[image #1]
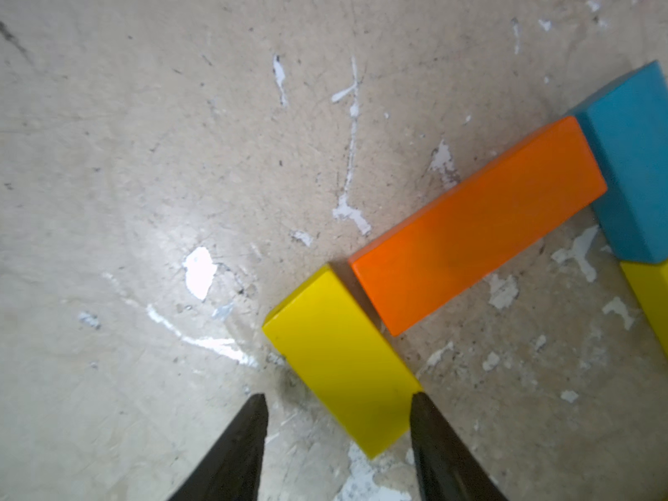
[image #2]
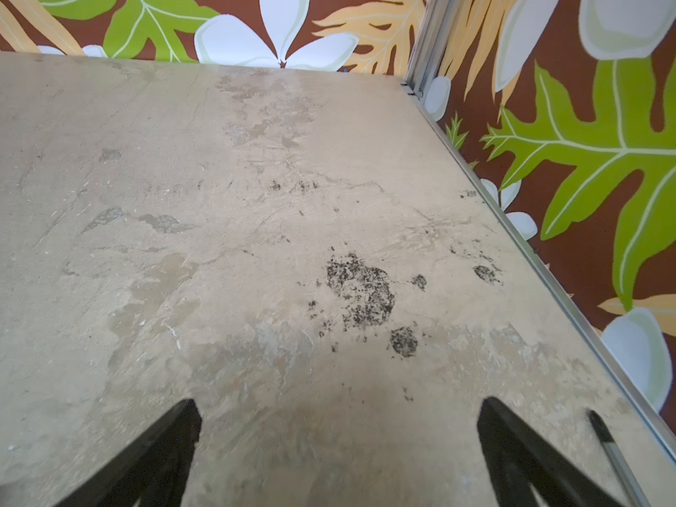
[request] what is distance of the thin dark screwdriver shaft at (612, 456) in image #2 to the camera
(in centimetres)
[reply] 16.5
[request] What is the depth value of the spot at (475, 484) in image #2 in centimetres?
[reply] 14.8
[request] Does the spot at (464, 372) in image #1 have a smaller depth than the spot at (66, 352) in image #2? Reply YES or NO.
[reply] YES
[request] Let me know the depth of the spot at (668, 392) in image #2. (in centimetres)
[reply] 22.5
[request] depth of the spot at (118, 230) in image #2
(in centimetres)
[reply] 20.2
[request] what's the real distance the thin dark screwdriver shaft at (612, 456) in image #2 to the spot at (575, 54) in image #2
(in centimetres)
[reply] 30.7
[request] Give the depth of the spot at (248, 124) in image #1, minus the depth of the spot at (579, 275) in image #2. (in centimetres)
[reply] -18.0
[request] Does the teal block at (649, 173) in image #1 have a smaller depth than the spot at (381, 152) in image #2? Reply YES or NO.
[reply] YES
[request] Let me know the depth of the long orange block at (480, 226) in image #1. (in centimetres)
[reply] 9.5
